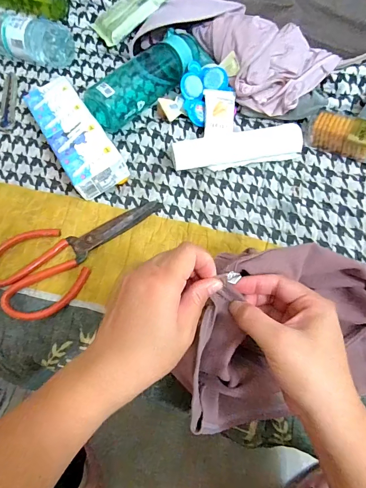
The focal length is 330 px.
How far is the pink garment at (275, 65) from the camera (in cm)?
53.4
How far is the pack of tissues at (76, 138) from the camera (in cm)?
47.3
